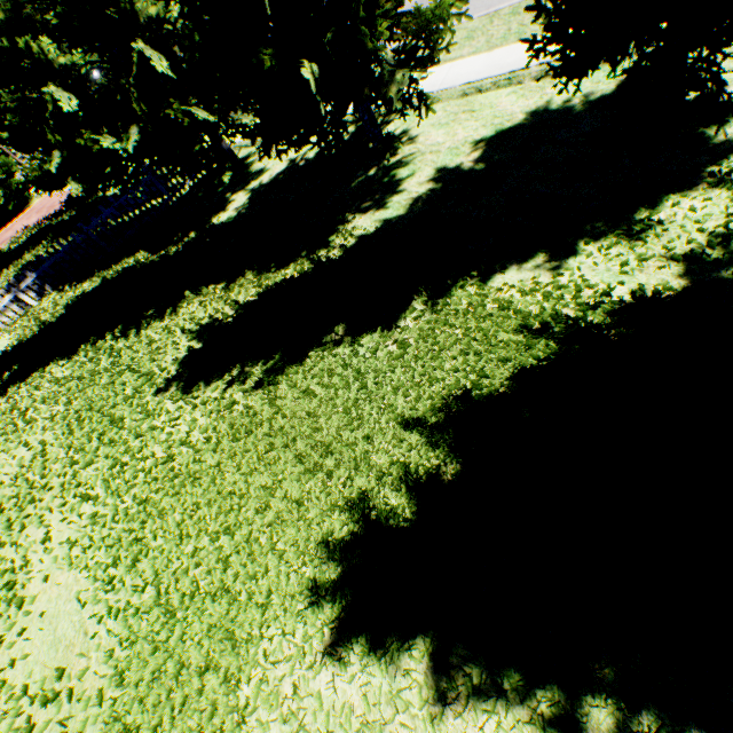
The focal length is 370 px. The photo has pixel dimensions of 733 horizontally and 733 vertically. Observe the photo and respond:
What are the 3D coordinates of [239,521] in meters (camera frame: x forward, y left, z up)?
(4.00, 1.38, -1.69)

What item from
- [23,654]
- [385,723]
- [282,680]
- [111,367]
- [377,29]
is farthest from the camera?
[111,367]

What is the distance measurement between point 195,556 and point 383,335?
336 centimetres

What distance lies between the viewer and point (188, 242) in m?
10.6

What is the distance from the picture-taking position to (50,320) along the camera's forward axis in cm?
1038

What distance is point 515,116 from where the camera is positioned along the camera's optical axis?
6.97 meters

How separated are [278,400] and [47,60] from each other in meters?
14.5

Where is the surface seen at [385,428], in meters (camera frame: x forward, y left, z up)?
(4.04, -0.21, -0.69)

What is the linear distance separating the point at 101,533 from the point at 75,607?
797 millimetres

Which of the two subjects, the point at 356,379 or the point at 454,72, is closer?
the point at 356,379

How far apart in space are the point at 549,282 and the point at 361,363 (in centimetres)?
254

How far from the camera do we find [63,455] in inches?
239

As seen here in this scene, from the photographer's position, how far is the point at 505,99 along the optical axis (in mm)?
7395

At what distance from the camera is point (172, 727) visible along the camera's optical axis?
10.1 feet

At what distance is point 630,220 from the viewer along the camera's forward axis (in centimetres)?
467

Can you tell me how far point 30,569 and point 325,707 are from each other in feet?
14.8

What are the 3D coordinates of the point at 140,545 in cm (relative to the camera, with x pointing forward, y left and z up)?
(430, 265, -210)

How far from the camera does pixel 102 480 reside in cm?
527

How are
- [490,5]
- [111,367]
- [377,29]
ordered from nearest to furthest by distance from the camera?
1. [377,29]
2. [111,367]
3. [490,5]

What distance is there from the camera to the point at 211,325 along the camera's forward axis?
22.1 feet

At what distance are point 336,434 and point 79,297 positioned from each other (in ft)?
34.0

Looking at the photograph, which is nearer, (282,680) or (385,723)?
(385,723)

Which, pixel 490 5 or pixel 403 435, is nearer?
pixel 403 435
